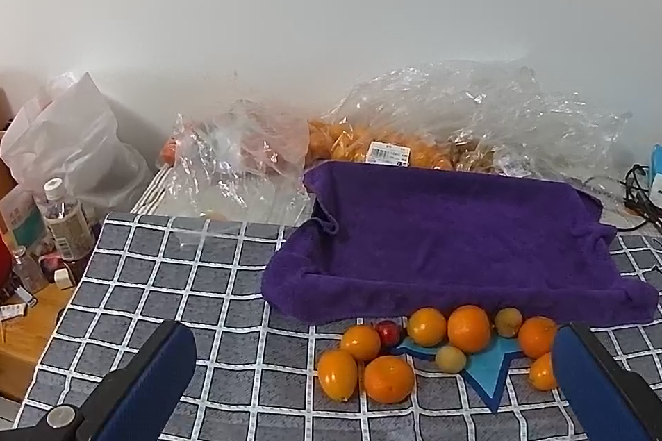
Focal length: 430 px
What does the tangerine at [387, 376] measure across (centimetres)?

4.0 cm

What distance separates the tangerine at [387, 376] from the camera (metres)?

0.303 m

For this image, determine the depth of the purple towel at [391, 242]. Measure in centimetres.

46.3 cm

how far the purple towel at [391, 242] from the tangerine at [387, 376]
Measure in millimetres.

183 mm

